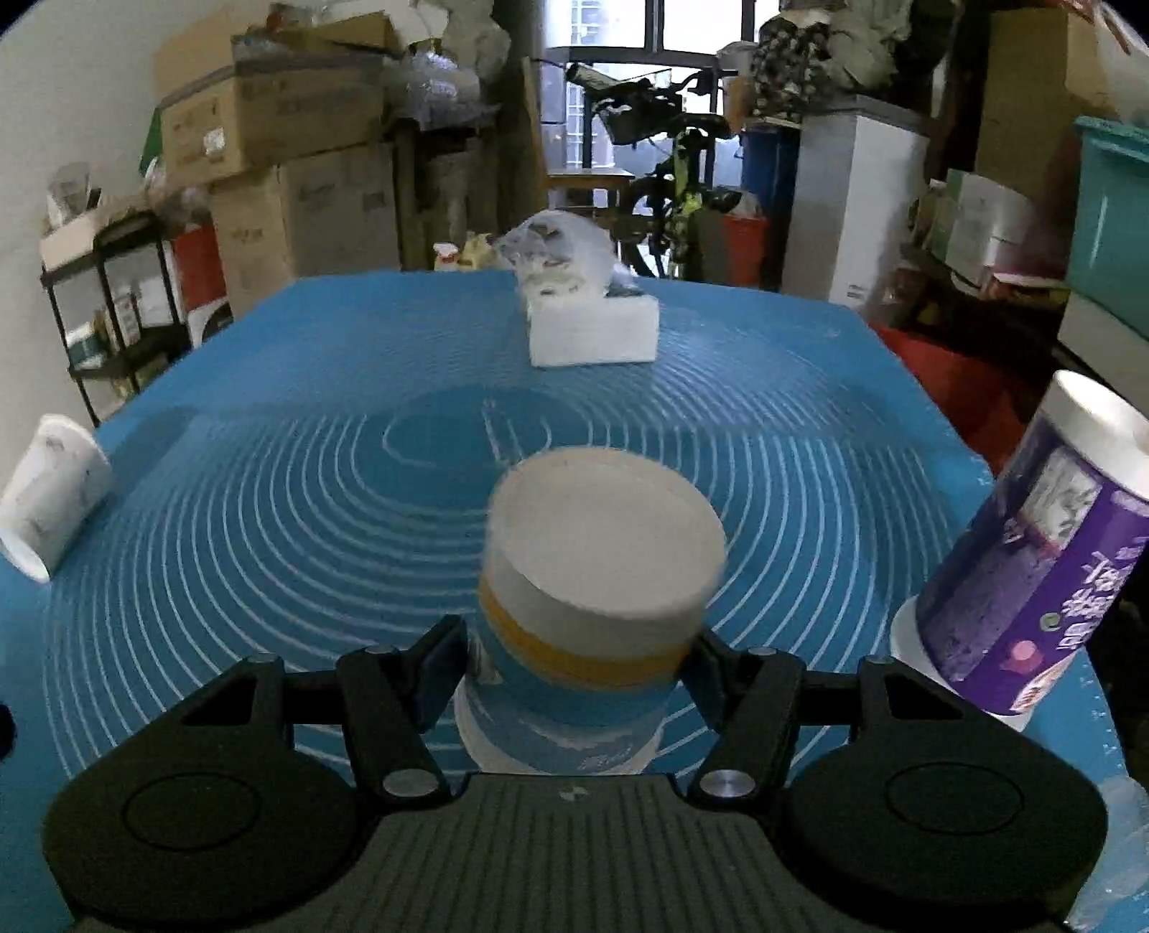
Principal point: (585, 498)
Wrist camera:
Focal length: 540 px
Find the bicycle in the camera frame (x right, y up, z forward) and report its coordinates in millimeters.
Answer:
(175, 1135, 1242)
